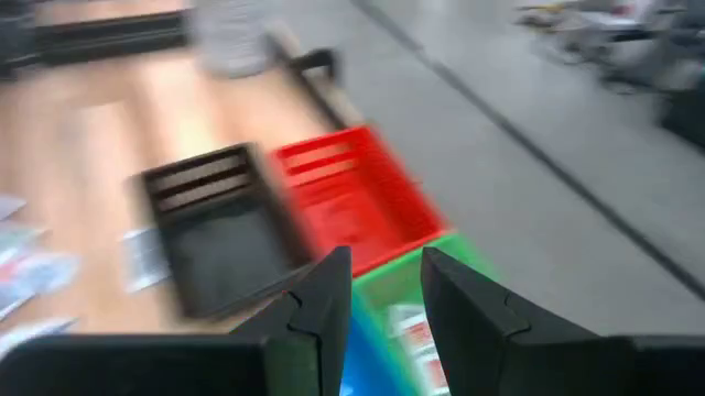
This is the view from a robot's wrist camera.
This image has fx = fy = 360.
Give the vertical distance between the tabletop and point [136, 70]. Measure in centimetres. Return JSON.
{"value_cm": 0.0}
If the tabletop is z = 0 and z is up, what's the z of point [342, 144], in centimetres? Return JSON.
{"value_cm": 4.0}
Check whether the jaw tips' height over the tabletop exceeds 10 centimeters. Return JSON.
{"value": true}
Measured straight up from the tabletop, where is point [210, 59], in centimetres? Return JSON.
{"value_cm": 2.2}
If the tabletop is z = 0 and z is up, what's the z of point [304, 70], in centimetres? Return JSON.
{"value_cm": 1.6}
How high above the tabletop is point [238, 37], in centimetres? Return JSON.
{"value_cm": 5.7}
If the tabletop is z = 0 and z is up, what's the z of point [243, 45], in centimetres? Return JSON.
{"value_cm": 4.4}
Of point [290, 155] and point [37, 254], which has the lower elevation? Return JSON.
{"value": "point [37, 254]"}
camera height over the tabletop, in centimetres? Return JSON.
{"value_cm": 31.4}
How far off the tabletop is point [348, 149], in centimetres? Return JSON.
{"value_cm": 3.1}
